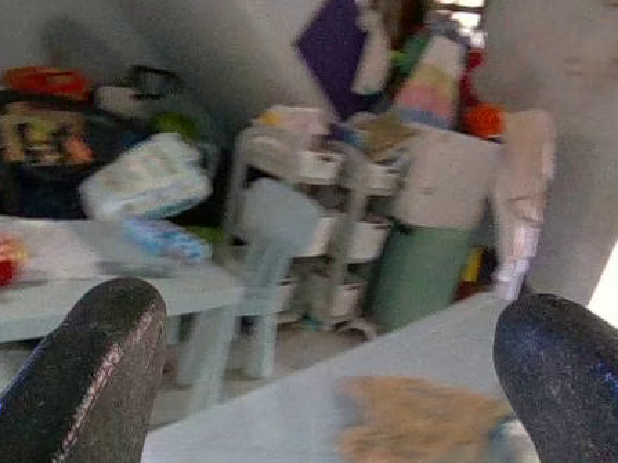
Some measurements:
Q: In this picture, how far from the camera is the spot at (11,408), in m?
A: The spot at (11,408) sits about 0.063 m away.
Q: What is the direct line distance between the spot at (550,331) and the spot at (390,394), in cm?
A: The distance is about 36.1 cm.
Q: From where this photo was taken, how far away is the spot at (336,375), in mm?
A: 495 mm from the camera.
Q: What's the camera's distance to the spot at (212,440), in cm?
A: It's 35.8 cm away.
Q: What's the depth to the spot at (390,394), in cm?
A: Close to 43.0 cm.
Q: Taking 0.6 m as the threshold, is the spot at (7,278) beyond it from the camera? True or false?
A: true
